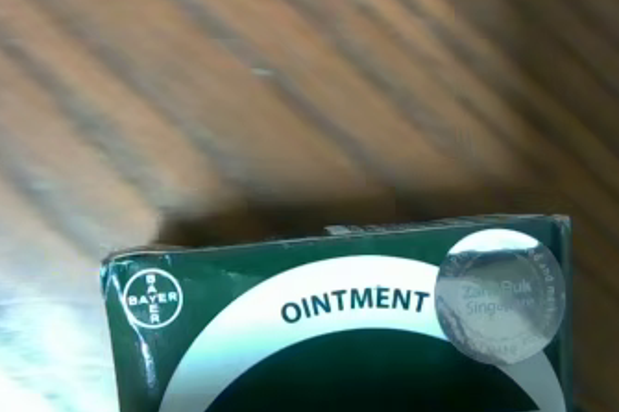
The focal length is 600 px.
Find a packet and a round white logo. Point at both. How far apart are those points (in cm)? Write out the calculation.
Packet: at (342, 361), depth ≈ 7.3 cm
Round white logo: at (154, 298), depth ≈ 7.3 cm
Difference across the image ≈ 2.4 cm
Depth difference = 7.3 - 7.3 = 0.0 cm
Total distance = sqrt(difference across the image^2 + depth difference^2) = sqrt(2.4^2 + 0.0^2) = 2.4 cm
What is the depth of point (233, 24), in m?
0.10
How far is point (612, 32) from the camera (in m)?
0.10
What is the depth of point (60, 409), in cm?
9.9
